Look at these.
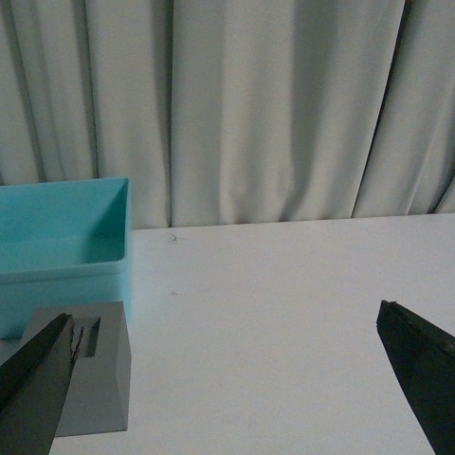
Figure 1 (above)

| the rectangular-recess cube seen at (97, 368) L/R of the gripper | Left. |
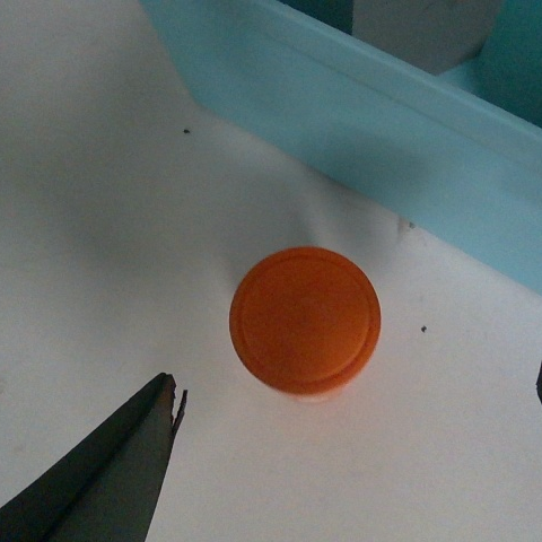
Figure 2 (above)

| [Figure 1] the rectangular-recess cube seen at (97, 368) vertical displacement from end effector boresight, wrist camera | Down: 18.3 centimetres. |
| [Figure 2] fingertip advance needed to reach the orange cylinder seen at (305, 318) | 4.0 centimetres. |
